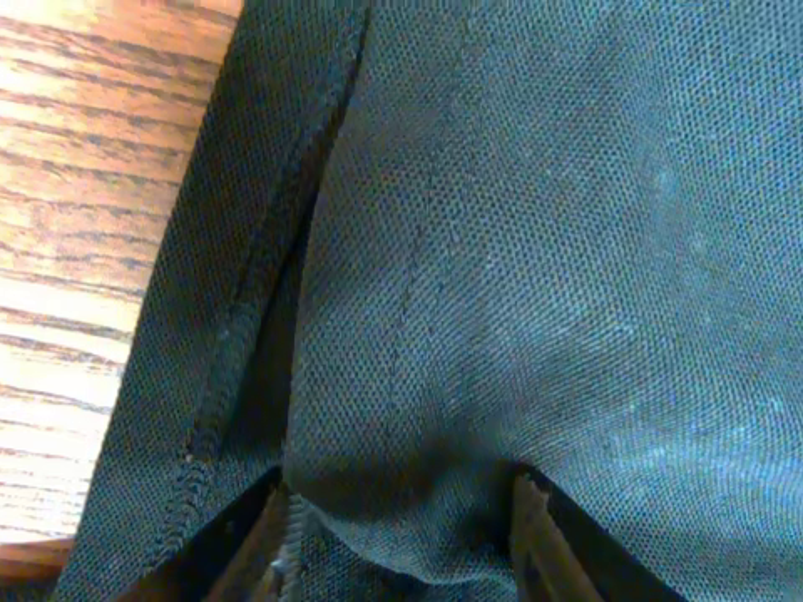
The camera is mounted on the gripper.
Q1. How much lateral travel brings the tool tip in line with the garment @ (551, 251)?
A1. Right by 0.023 m

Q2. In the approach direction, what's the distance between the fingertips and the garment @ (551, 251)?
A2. 0.010 m

